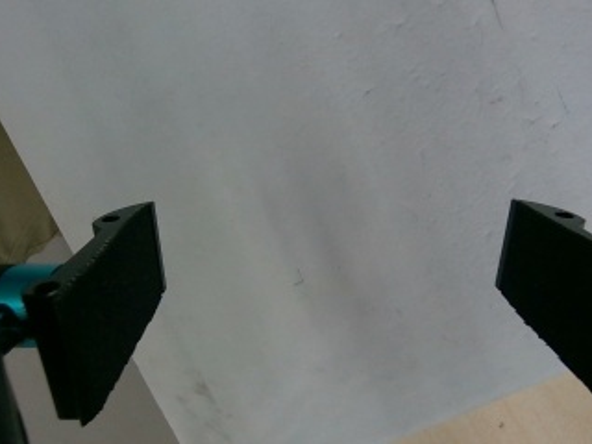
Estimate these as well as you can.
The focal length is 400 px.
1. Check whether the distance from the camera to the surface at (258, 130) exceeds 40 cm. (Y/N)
N.
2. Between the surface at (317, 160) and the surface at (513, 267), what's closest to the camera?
The surface at (513, 267).
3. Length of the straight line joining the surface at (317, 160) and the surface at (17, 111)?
14.9 cm.
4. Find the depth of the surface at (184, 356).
20.9 cm.
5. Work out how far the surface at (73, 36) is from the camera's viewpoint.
19.0 cm.
